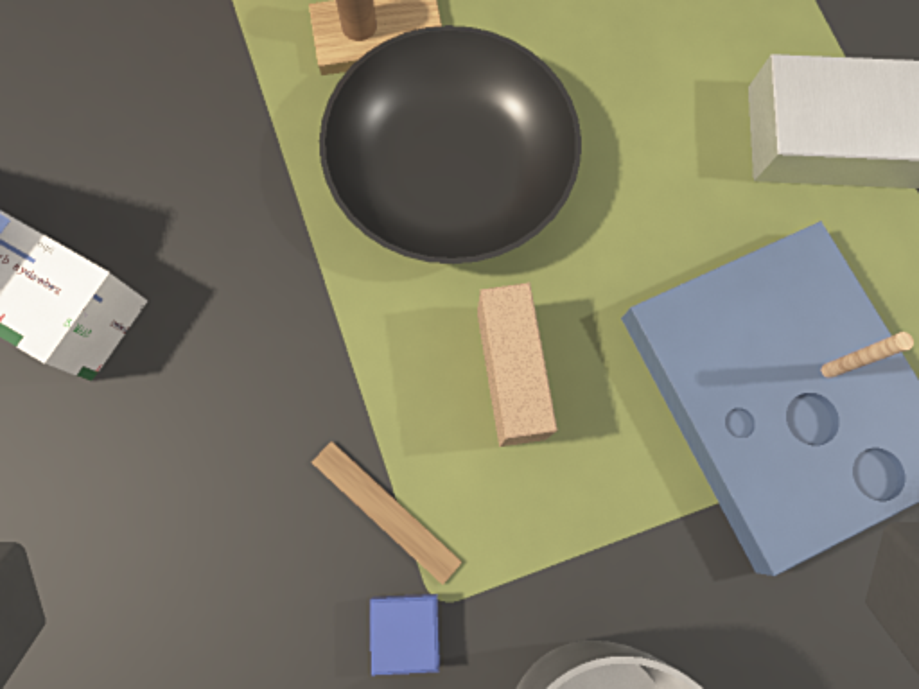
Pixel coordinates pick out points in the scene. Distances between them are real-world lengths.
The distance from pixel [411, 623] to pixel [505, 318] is 143 millimeters.
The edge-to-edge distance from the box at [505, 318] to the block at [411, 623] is 75 millimeters.
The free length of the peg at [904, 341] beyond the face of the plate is 60 millimeters.
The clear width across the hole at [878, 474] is 25 millimeters.
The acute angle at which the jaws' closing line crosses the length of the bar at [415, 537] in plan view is 43 deg.
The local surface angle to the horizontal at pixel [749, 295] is 0 deg.
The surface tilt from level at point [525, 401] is 0 deg.
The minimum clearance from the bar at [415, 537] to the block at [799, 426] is 125 millimeters.
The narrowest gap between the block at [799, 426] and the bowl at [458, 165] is 57 millimeters.
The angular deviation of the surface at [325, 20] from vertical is 90 deg.
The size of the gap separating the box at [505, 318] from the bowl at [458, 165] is 18 millimeters.
